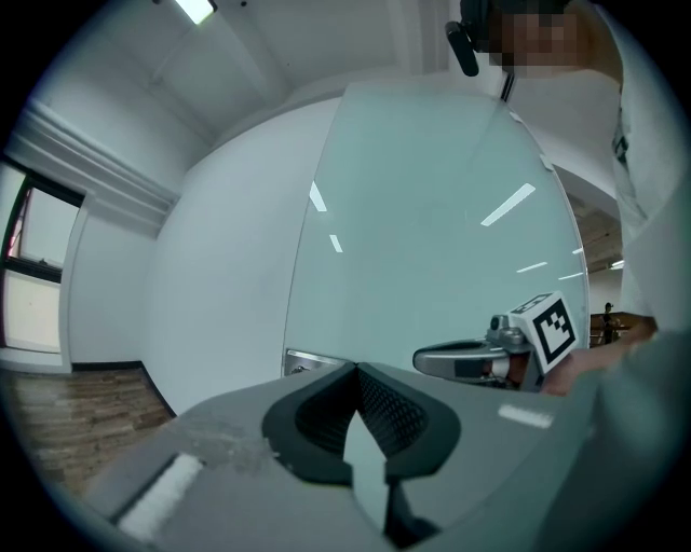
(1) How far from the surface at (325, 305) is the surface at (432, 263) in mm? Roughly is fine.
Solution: Roughly 253 mm.
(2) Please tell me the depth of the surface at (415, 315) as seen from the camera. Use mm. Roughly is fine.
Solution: Roughly 317 mm.
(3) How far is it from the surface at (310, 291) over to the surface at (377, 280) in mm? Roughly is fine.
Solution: Roughly 159 mm.
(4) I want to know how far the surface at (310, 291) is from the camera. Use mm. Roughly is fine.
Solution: Roughly 382 mm.
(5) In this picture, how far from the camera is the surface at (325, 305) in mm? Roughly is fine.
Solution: Roughly 366 mm.
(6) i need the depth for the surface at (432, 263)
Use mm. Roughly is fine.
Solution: Roughly 325 mm.
